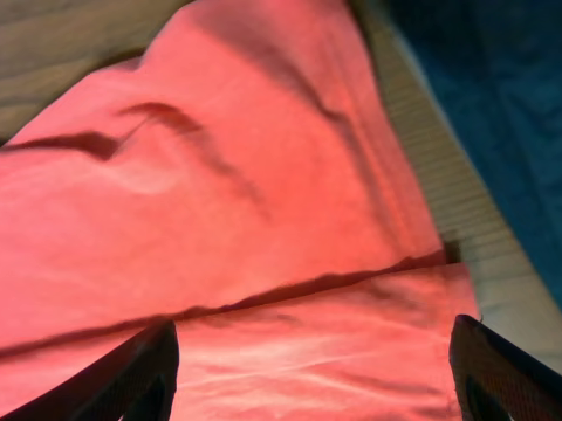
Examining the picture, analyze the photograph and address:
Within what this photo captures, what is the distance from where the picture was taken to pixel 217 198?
0.22 m

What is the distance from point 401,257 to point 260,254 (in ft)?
0.27

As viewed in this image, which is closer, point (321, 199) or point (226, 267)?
point (321, 199)

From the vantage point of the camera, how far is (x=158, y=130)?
21.4cm

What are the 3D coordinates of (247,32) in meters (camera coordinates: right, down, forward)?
(-0.016, -0.089, 0.190)

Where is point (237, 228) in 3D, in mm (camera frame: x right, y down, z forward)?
(-25, 11, 226)

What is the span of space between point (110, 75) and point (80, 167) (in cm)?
5.8

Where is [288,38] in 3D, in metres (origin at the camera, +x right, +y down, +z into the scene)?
(0.004, -0.085, 0.187)

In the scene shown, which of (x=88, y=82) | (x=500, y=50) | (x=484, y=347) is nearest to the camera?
(x=484, y=347)

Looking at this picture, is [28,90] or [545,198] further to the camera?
[28,90]

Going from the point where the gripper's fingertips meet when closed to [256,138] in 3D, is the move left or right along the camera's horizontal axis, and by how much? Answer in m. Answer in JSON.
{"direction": "left", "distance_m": 0.020}

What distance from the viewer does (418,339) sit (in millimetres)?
230

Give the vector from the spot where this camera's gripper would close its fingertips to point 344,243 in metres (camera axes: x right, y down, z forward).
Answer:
(0.030, -0.015, 0.124)

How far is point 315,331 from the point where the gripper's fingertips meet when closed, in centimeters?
15.3

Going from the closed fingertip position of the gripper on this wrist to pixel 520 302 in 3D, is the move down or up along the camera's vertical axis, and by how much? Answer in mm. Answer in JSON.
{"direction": "down", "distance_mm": 20}

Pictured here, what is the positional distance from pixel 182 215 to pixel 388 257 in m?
0.12

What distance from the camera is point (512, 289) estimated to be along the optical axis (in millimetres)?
210

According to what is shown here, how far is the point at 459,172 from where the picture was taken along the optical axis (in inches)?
7.64

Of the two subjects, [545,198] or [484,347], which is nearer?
[484,347]

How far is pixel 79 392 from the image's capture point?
63 millimetres

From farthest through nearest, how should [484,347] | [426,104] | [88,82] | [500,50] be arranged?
[88,82] → [426,104] → [500,50] → [484,347]

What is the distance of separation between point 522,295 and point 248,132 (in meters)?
0.18

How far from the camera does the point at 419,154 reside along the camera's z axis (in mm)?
195

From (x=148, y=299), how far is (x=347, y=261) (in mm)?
131

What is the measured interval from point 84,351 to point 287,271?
15.9cm

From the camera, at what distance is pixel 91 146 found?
22.4cm

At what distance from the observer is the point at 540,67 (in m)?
0.16
